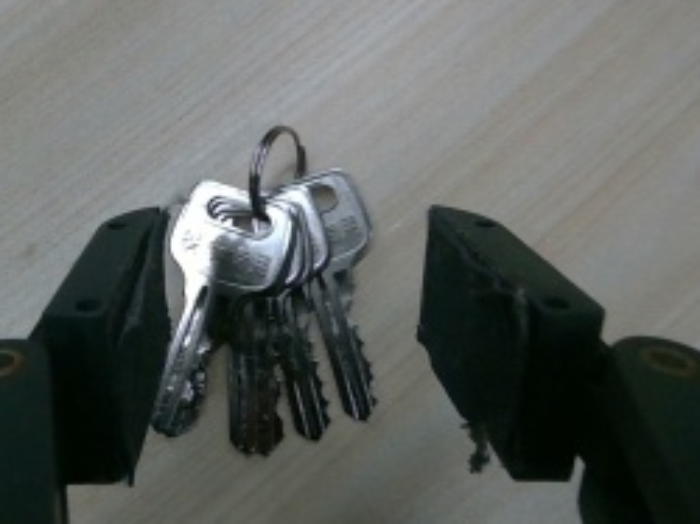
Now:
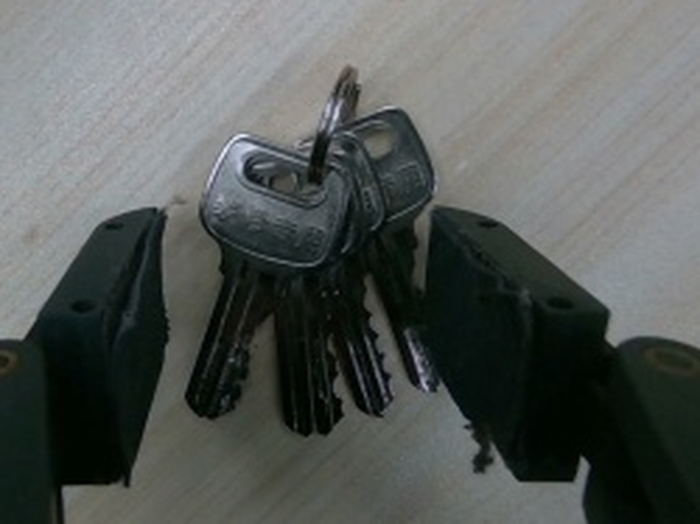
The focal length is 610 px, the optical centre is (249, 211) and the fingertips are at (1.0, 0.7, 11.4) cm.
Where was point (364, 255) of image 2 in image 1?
[307, 289]
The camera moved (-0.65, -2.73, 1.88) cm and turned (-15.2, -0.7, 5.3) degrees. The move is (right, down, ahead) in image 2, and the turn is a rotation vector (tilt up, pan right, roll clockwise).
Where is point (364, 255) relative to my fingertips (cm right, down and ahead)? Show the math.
In image 1: (307, 289)
Lens distortion: small
Without the rotation = (307, 289) rotated by (15.2, 0.7, -5.3) degrees = (314, 120)
Parallax in y = 120 - 255 = -135 px
Pixels from centre = 120 - 211 = -91 px
Depth = (focal length * move down - pixels from centre * move ahead) / parallax = (610 * (-2.73) - (-91) * 1.88) / (-135) = (-1665.3 - (-171.08)) / (-135) = -1494.22 / (-135) = 11.1 cm
Right of the camera = (x - centre x) * depth / focal length = (364 - 249) * 11.1 / 610 = 2.1 cm
Down from the camera = (y - centre y) * depth / focal length = (255 - 211) * 11.1 / 610 = 0.8 cm
From the fingertips = (right, down, depth) - fingertips = (2.1, 0.8, 11.1) - (1.0, 0.7, 11.4) = (1.1, 0.1, -0.3) cm
If I closed now, would that point be between the fingertips? yes
